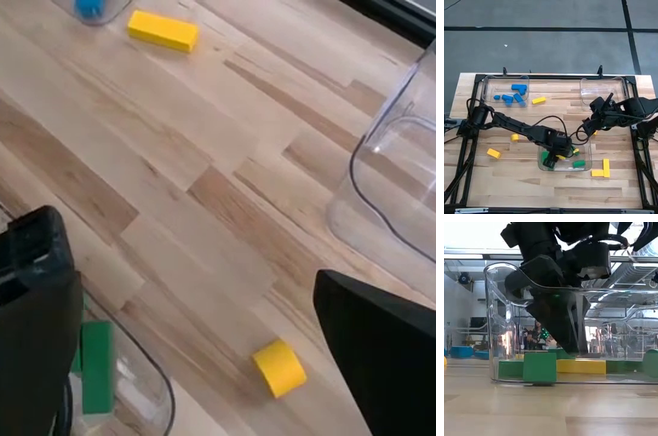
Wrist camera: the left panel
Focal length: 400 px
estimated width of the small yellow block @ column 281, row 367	33 mm.
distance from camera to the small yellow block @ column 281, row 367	314 mm.
